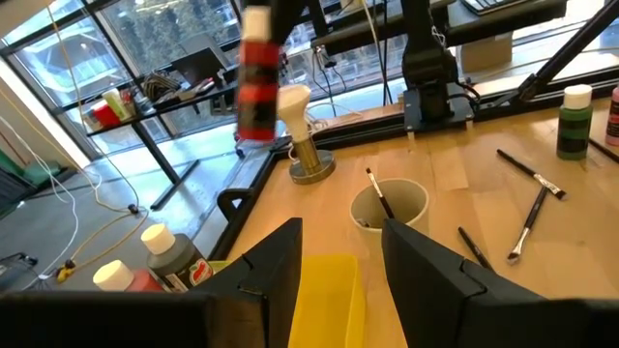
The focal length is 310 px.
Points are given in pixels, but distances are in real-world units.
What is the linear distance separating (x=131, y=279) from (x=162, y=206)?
2635mm

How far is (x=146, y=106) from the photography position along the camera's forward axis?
2.327 m

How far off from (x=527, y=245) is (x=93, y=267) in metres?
2.709

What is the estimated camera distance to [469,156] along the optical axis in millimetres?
519

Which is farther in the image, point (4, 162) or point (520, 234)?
point (4, 162)

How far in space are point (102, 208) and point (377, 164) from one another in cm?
337.6

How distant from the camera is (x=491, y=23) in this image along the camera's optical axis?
0.886 meters

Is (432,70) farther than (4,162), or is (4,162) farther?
(4,162)

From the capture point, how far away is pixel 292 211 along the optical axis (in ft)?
1.842

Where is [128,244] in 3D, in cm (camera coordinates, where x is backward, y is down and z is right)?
(-236.3, 50.9, -140.2)

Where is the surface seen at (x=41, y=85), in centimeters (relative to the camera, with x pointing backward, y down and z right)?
(-390.1, -115.5, -341.8)

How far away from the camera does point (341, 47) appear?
1054 mm

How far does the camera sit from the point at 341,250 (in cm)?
44.5

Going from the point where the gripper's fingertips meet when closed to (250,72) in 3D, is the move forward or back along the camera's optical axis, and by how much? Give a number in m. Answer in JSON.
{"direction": "forward", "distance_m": 0.125}

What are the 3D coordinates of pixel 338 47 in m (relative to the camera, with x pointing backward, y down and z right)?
(-1.056, -0.438, 0.086)

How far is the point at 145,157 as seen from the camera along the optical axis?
3.894 metres

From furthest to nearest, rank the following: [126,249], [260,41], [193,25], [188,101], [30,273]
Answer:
[193,25], [30,273], [126,249], [188,101], [260,41]

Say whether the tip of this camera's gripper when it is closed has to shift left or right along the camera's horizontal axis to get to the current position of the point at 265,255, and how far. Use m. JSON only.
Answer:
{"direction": "left", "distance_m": 0.021}

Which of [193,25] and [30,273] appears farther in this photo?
[193,25]

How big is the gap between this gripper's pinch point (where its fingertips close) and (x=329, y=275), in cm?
27.8

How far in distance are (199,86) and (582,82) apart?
2082mm

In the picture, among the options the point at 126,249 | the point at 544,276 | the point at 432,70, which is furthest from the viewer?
the point at 126,249

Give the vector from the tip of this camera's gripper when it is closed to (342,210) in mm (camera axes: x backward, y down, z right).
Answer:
(-408, 36, 40)

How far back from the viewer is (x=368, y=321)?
344mm

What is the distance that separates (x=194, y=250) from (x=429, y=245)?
312 mm

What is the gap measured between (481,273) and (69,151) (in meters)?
5.288

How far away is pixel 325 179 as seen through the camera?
0.613m
